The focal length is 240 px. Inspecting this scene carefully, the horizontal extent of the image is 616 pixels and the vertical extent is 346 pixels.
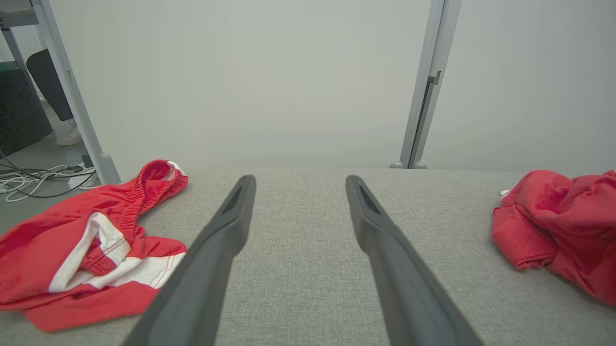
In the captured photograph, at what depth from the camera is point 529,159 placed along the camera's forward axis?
2.225 ft

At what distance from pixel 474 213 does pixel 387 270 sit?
301 millimetres

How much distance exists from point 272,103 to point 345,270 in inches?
20.93

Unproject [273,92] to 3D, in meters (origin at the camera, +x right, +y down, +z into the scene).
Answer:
(-0.093, -0.204, 0.643)

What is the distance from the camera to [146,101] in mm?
677

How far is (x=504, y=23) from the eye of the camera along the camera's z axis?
0.530 metres

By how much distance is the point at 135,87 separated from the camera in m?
0.661

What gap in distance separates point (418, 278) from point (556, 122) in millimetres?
879

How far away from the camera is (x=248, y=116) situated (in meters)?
0.680

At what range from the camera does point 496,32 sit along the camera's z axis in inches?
21.26

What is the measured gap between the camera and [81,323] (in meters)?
0.175

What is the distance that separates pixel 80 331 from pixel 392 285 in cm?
25.5

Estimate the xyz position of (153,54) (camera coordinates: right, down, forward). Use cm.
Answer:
(-41.2, -30.4, 61.5)

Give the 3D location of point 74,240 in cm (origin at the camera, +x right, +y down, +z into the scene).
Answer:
(-20.9, 6.5, 20.1)

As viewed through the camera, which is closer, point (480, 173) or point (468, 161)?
point (480, 173)

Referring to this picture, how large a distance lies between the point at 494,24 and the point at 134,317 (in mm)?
822

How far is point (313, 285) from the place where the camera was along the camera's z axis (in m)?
0.210

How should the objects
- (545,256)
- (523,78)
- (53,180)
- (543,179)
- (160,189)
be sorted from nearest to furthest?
(545,256) → (543,179) → (160,189) → (523,78) → (53,180)

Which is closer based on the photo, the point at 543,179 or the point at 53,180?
the point at 543,179

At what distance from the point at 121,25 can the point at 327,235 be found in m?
0.749

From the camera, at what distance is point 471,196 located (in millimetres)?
333

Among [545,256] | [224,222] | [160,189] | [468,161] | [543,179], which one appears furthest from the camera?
[468,161]
